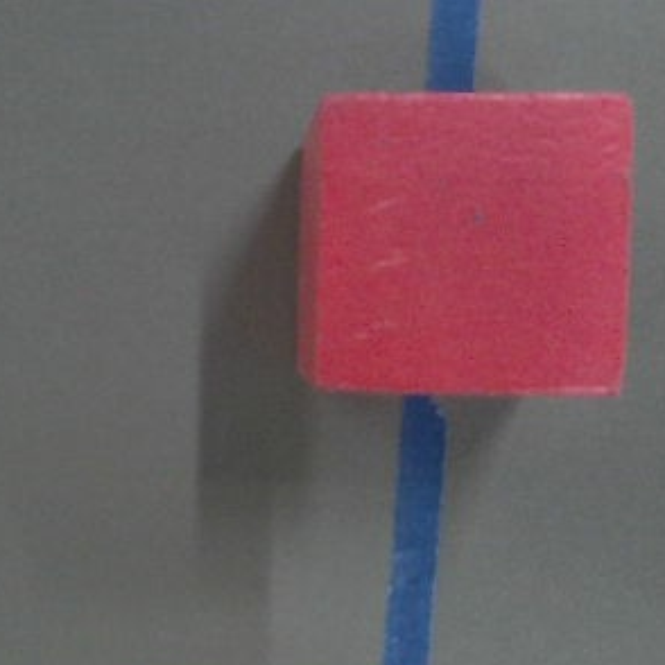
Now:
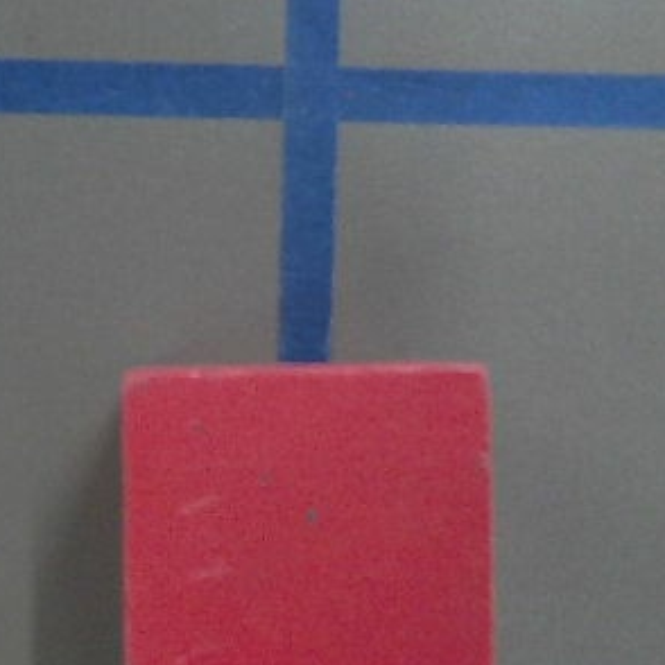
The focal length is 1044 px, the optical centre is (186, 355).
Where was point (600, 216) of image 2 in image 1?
out of view
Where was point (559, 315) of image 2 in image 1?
out of view
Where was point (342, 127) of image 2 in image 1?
out of view
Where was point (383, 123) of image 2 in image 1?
out of view
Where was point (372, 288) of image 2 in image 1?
[510, 74]
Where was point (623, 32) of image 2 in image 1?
out of view
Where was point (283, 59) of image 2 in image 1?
out of view
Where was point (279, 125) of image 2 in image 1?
out of view
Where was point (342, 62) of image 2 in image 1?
out of view
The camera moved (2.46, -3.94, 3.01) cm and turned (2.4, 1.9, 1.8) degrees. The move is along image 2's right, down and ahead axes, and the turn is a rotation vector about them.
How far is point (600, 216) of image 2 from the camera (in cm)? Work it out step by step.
Same point in image 1: out of view, so can't triangulate
Estimated depth ≈ 19.4 cm
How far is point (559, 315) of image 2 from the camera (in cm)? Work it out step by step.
Same point in image 1: out of view, so can't triangulate
Estimated depth ≈ 19.4 cm
